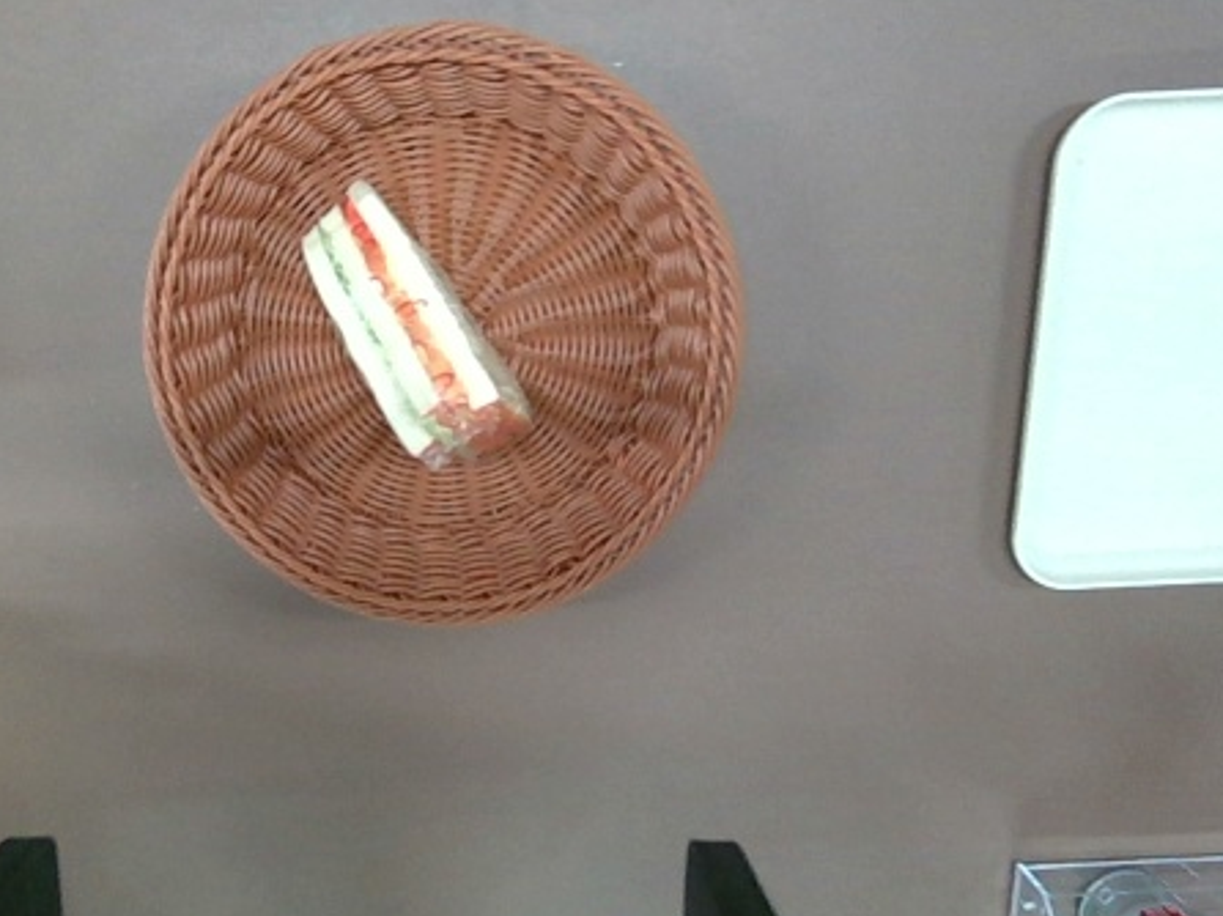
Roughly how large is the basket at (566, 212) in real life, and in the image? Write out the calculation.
True size ≈ 29.1 cm
Edge pixels: (232, 113), (655, 535)
Size in pixels = sqrt((655 - 232)^2 + (535 - 113)^2) = 598 px
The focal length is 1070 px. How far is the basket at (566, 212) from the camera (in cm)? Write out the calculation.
Distance = focal length * true size / size in pixels = 1070 * 29.1 / 598 = 52.1 cm
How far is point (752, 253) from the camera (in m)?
0.562
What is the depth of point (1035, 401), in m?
0.578
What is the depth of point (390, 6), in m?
0.528
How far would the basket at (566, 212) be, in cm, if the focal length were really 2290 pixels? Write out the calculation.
Distance = focal length * true size / size in pixels = 2290 * 29.1 / 598 = 111.4 cm
